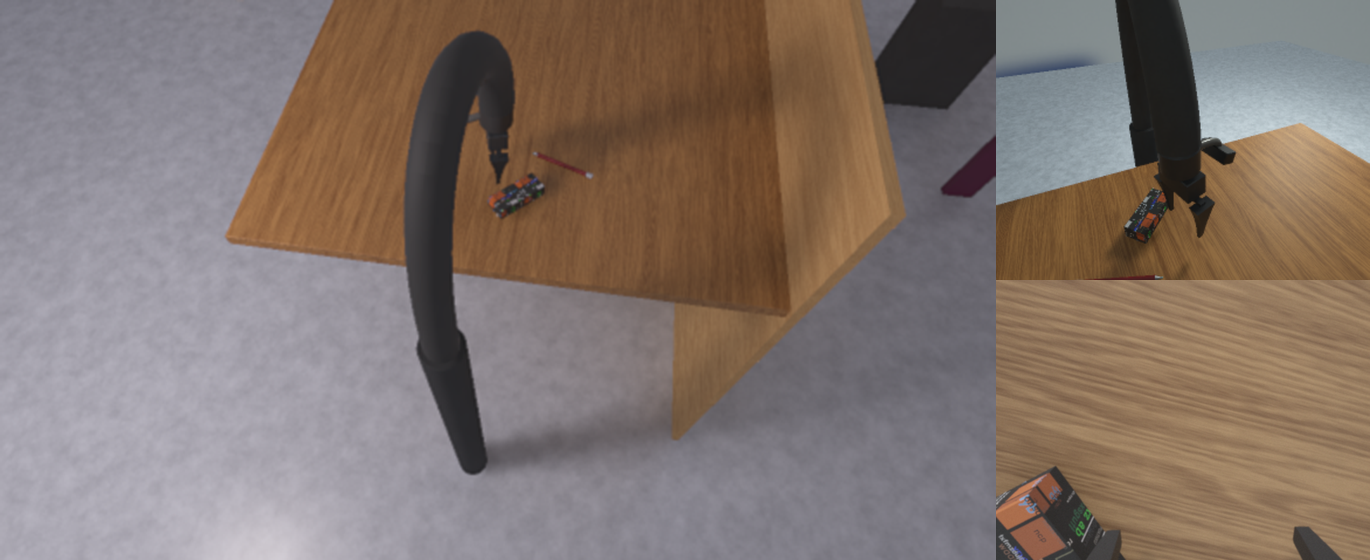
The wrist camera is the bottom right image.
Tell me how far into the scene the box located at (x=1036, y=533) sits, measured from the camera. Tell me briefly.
The box located at (x=1036, y=533) has a depth from the camera of 11.8 cm.
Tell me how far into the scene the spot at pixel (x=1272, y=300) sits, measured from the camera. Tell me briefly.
The spot at pixel (x=1272, y=300) has a depth from the camera of 12.0 cm.
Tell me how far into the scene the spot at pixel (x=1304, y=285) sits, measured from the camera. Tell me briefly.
The spot at pixel (x=1304, y=285) has a depth from the camera of 11.8 cm.
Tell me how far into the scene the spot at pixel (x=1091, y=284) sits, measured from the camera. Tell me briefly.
The spot at pixel (x=1091, y=284) has a depth from the camera of 11.6 cm.
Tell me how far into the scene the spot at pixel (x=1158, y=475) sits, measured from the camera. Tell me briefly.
The spot at pixel (x=1158, y=475) has a depth from the camera of 14.2 cm.
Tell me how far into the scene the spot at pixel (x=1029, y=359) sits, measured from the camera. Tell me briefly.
The spot at pixel (x=1029, y=359) has a depth from the camera of 12.5 cm.
